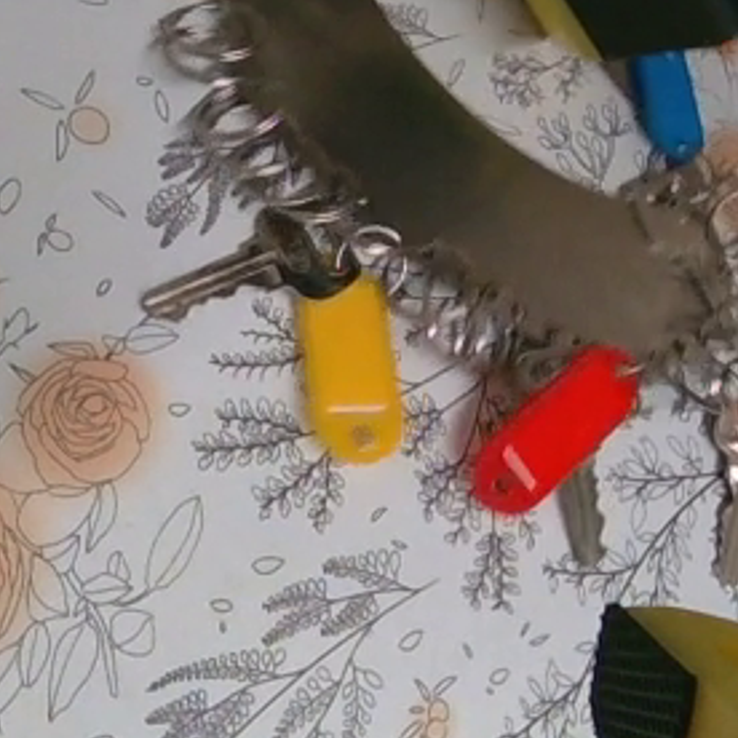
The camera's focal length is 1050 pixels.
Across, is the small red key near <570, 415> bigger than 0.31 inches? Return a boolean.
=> True
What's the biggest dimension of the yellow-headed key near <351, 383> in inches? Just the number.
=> 1.4
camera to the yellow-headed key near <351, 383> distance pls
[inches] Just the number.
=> 9.0
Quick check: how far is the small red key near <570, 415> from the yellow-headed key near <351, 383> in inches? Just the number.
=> 2.1
